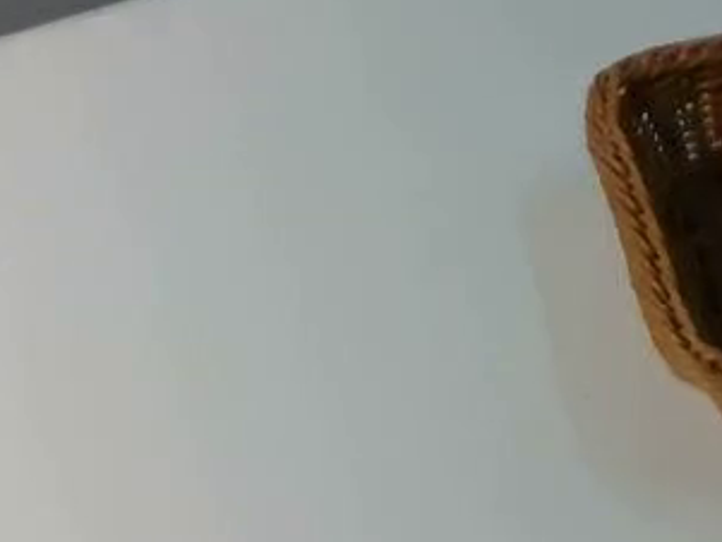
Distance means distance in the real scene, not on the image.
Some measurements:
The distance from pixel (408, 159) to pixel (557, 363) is 15.6 cm.
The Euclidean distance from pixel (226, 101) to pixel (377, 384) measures 22.8 cm.
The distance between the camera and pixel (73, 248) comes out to 69.8 cm.
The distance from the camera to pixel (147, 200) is 71.6 cm.
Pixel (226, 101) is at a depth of 76.8 cm.
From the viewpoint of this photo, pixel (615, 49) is 74.3 cm away.
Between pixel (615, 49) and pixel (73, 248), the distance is 28.5 cm.
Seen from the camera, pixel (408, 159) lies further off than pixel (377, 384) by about 10.6 cm.
